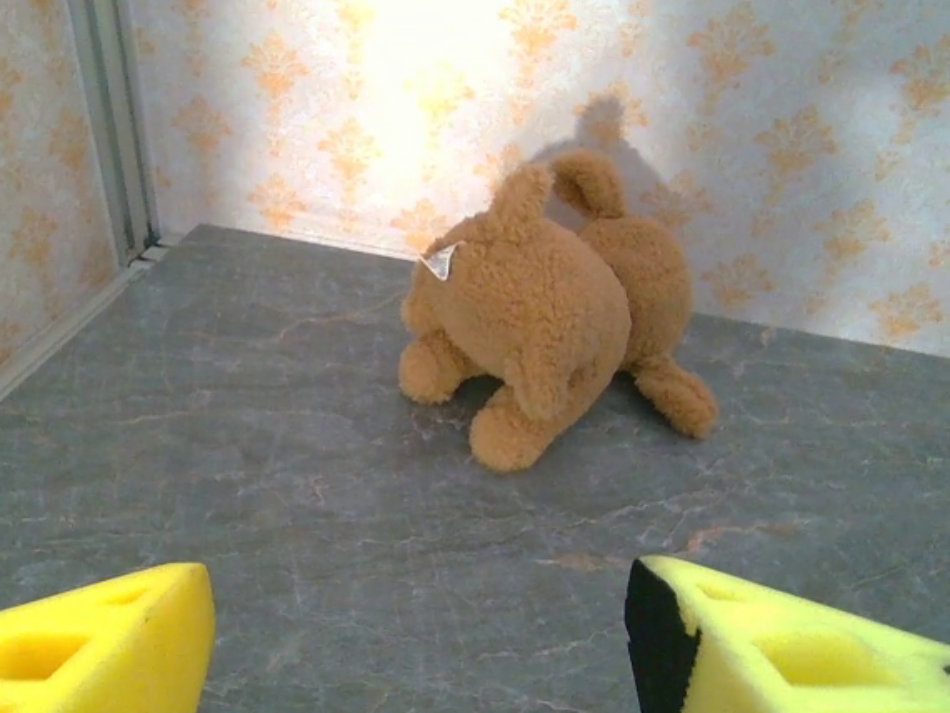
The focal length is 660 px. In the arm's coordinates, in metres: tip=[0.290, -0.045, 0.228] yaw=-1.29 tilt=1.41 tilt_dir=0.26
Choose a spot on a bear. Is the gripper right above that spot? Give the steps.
Bear: pixel (542, 327)
Going straight down, the gripper lands: below the image
Gap right in the image: about 0.083 m
Gap up in the image: about 0.248 m
Image right, in the arm's axes = (cos(yaw), sin(yaw)) = (cos(-1.29), sin(-1.29)) = (0.277, -0.961)
Image up, in the arm's axes = (-sin(yaw), cos(yaw)) = (0.961, 0.277)
Move = gap right * image right + gap up * image up = 0.083 * (0.277, -0.961) + 0.248 * (0.961, 0.277) = (0.261, -0.011) m
Target = tip + move = (0.290, -0.045) + (0.261, -0.011) = (0.551, -0.056) m
Distance to move = sqrt(0.261^2 + (-0.011)^2) = 0.261 m
Lined up (within 0.02 m)? 0.261 >= 0.02, so no
